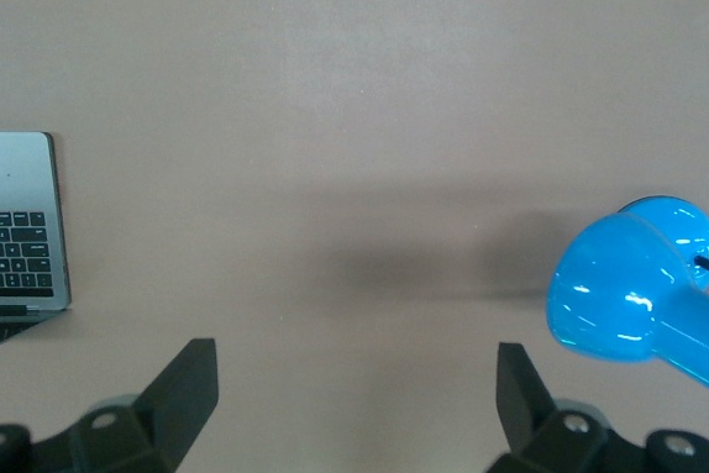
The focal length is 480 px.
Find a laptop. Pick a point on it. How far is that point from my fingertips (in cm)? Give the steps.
Where the fingertips would meet: at (361, 352), depth: about 16.4 cm
Laptop: at (26, 226), depth: about 54.8 cm
Ahead = object depth - fingertip depth = 54.8 - 16.4 = 38.4 cm
Right of the fingertips: about -41.4 cm
Down from the fingertips: about -0.4 cm
Straight-line distance = sqrt(ahead^2 + right^2 + down^2) = sqrt(38.4^2 + (-41.4)^2 + (-0.4)^2) = 56.5 cm
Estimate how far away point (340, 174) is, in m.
0.549
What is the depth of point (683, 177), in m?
0.550
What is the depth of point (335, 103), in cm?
53.6
